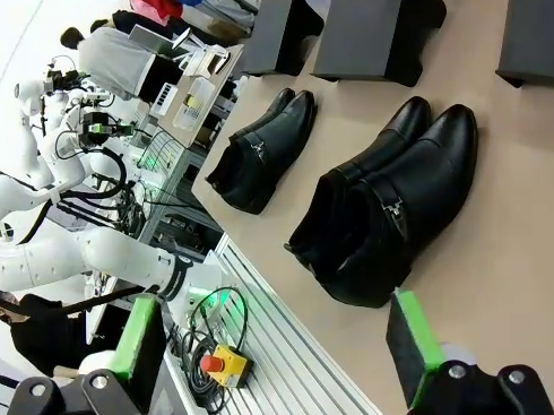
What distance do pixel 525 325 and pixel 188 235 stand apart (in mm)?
2591

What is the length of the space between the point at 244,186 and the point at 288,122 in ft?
0.490

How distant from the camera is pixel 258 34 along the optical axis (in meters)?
1.002

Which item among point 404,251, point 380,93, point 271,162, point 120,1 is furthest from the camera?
point 120,1

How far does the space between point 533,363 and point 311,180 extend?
0.485m

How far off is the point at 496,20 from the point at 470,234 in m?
0.314

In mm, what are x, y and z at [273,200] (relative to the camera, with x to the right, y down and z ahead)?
(-8, -13, 791)

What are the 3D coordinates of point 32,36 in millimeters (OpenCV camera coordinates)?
(-2235, -1556, 3047)

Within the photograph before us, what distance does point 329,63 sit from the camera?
0.687m

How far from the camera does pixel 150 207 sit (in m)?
2.094

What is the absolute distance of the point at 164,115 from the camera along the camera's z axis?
2.893 meters

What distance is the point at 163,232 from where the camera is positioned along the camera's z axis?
270.0 cm

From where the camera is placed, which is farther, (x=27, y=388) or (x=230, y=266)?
(x=230, y=266)

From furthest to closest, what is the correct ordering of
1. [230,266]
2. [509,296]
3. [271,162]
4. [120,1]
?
[120,1]
[230,266]
[271,162]
[509,296]

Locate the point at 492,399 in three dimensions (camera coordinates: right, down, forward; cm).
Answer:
(5.7, 5.0, 8.9)

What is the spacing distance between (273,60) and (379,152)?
503 mm

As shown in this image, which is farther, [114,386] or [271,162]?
[271,162]

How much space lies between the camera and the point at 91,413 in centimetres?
8.9

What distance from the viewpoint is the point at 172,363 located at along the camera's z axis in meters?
1.051

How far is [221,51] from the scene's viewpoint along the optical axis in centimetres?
243.6

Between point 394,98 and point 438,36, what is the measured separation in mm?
127

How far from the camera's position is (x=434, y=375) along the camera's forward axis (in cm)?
9.8

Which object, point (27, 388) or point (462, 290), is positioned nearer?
point (27, 388)
